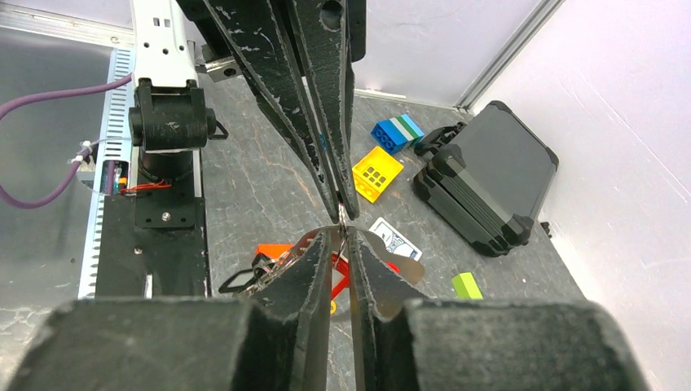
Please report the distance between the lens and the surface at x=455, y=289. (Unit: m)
roughly 0.572 m
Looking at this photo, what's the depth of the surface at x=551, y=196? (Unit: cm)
roughly 79.7 cm
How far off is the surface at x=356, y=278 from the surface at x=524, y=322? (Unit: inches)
roughly 2.8 in
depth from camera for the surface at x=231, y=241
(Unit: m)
roughly 0.471 m
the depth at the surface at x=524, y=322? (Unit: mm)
roughly 33 mm
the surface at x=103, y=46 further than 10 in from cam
yes
